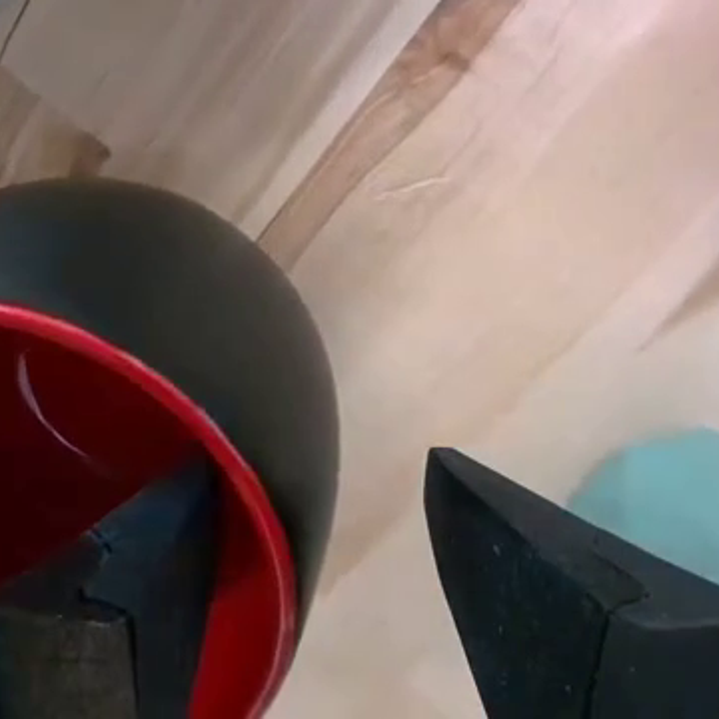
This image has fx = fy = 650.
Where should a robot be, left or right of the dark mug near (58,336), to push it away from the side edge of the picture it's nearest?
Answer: Left.
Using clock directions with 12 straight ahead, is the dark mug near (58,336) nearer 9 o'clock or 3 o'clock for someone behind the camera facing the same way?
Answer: 9 o'clock.
